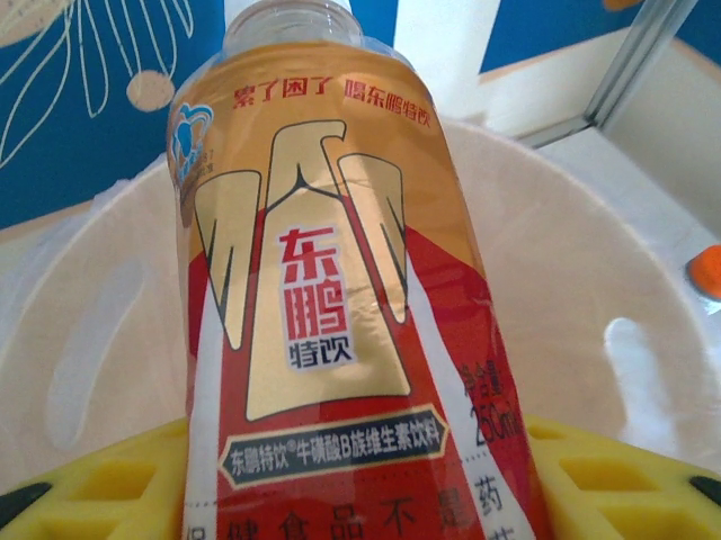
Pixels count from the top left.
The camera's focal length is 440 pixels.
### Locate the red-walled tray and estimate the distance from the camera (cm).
Not in the image.

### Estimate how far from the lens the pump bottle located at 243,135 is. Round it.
No pump bottle visible.

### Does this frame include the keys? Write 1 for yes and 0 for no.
0

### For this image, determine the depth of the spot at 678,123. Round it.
About 61 cm.

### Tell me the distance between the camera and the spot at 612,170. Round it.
About 64 cm.

